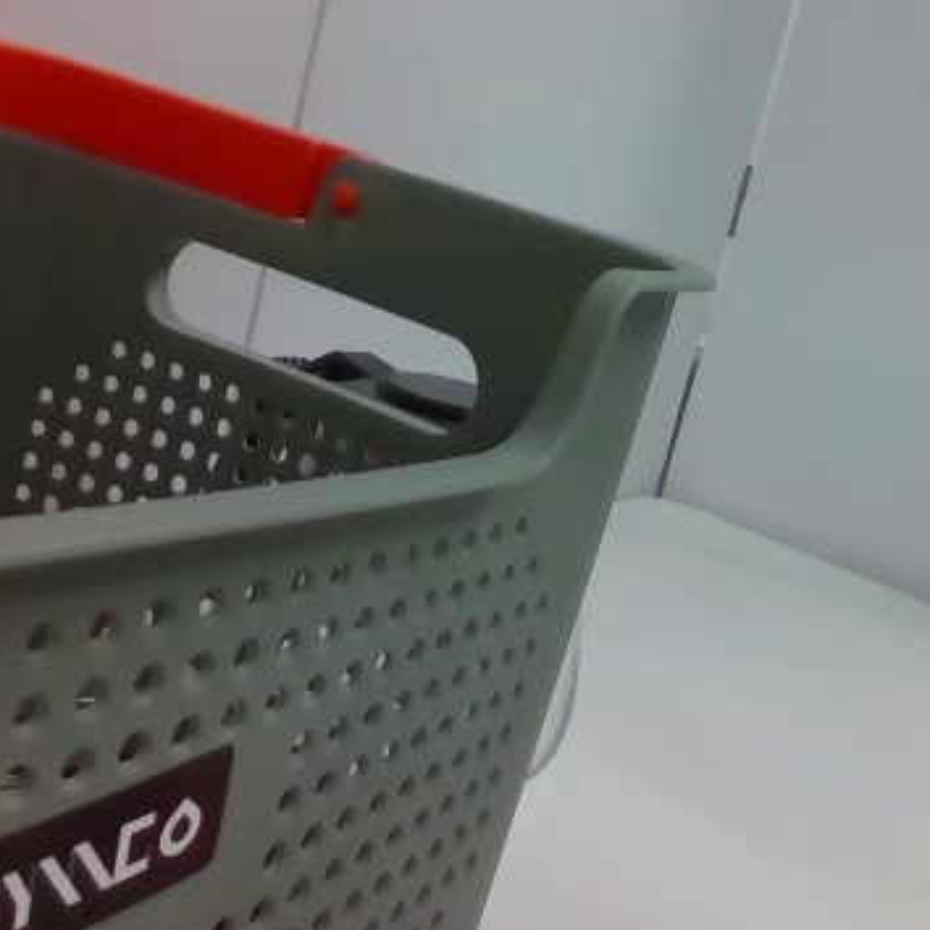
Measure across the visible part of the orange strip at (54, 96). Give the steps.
Physical span ≈ 2.3 cm
Edge pixels: (44, 138), (64, 61)
Apparent span = √((64 - 44)² + (138 - 61)²) = 80 px
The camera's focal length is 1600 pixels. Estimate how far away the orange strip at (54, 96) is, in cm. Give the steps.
Depth = focal length × physical span / apparent span = 1600 × 2.3 / 80 = 46.0 cm
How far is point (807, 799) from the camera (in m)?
0.589
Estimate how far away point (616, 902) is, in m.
0.479
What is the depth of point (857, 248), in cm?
91.9
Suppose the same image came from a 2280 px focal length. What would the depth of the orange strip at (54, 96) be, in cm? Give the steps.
Depth = focal length × physical span / apparent span = 2280 × 2.3 / 80 = 65.5 cm
